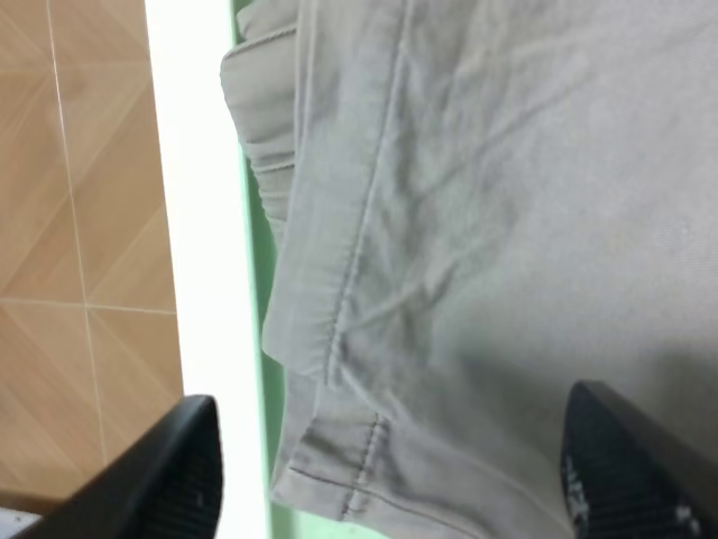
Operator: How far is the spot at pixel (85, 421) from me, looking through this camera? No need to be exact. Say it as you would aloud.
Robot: forty-two inches
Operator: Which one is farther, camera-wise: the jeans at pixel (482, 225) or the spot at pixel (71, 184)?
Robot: the spot at pixel (71, 184)
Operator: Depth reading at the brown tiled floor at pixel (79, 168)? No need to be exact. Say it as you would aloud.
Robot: thirty-seven inches
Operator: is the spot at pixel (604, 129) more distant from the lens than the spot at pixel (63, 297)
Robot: no
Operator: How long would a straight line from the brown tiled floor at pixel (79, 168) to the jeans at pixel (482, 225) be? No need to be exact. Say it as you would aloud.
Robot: thirty-five inches
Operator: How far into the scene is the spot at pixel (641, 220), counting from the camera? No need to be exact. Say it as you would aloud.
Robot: seven inches
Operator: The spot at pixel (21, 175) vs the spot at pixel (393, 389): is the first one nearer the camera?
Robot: no
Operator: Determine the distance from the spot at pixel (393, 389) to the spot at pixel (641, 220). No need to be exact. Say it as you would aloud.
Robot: three inches
